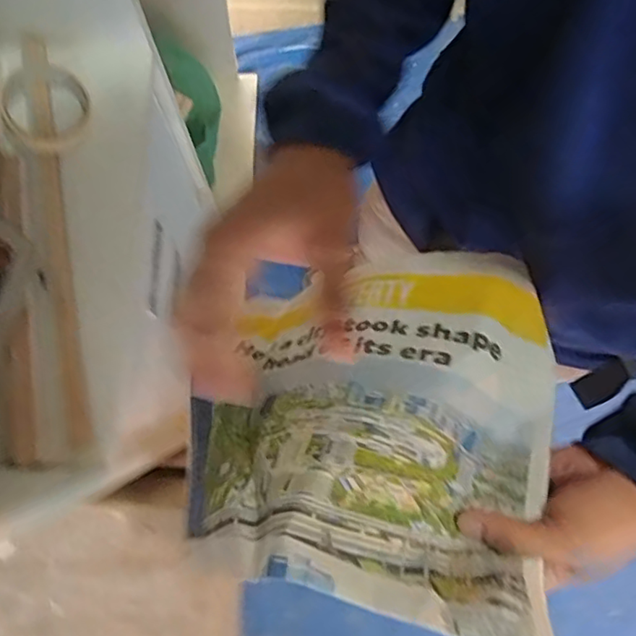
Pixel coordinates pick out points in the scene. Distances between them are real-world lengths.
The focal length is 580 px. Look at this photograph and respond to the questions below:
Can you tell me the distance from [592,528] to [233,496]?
0.197 meters

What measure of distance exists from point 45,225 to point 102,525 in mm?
367

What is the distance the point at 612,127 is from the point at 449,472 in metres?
0.210

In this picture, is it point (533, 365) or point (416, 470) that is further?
point (533, 365)

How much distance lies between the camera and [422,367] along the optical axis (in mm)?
386

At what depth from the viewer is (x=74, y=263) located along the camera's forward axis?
58.4 cm

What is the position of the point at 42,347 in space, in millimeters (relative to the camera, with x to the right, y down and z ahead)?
(-277, 29, 561)

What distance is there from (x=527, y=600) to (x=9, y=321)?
48.8 cm

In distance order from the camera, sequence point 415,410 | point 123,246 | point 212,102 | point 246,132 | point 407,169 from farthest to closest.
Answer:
point 246,132 → point 212,102 → point 123,246 → point 407,169 → point 415,410

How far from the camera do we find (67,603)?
2.251ft

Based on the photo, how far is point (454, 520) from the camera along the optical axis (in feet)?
1.132

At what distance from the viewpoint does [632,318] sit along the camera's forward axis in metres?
0.468

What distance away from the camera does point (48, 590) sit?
687mm

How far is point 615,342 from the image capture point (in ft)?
1.593

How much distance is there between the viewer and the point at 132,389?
0.635 metres

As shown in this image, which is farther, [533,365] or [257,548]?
[533,365]

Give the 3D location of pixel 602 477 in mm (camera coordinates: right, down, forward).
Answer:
(161, 90, 352)

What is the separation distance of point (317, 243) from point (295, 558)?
0.160 meters

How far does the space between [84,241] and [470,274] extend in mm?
397

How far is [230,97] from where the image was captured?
4.974 ft

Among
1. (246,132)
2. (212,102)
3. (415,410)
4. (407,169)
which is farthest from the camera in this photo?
(246,132)

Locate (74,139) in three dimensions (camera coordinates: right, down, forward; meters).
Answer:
(-0.254, -0.187, 0.572)

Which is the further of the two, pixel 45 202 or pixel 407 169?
pixel 45 202
